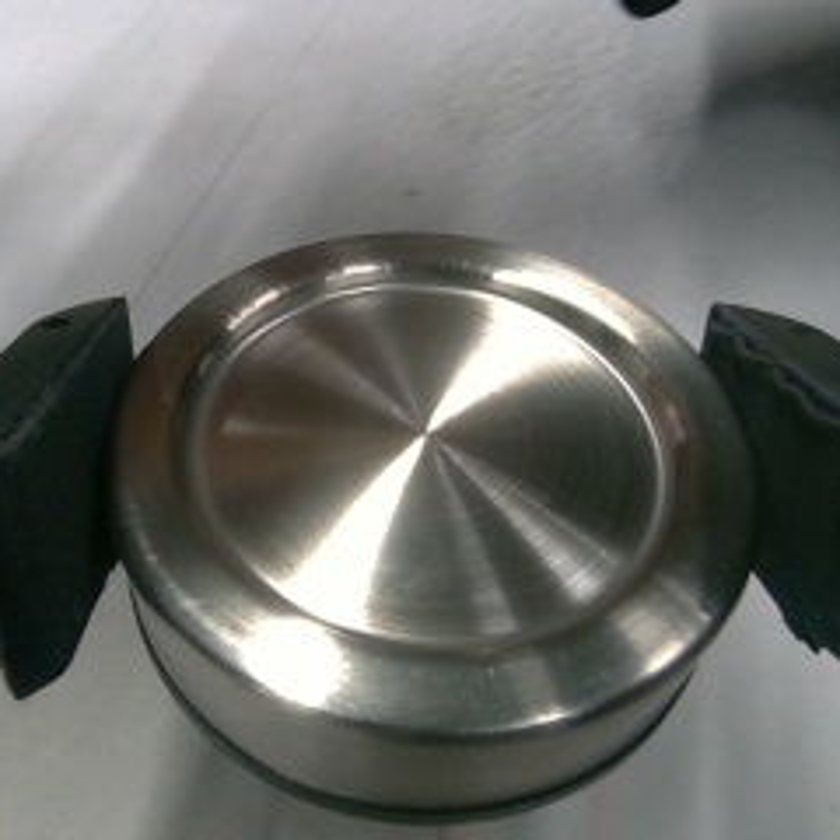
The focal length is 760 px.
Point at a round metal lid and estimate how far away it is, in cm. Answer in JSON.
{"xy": [432, 467], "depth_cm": 8.3}
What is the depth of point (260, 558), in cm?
7.6
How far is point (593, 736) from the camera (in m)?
0.070
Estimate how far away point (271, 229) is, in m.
0.183
